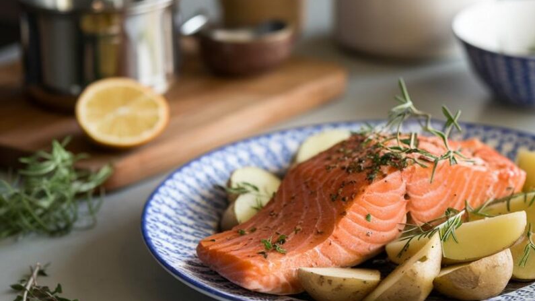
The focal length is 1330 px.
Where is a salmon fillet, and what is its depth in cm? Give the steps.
Position in the image: (351, 210)
Endpoints: (203, 261), (504, 157)
Size in the image = √((504 - 203)² + (261 - 157)²) = 318 px
Actual size ≈ 16.2 cm
Distance = focal length × actual size / size in the image = 1330 × 16.2 / 318 = 67.8 cm
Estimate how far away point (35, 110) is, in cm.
87.8
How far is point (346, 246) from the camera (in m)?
0.660
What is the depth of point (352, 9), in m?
1.013
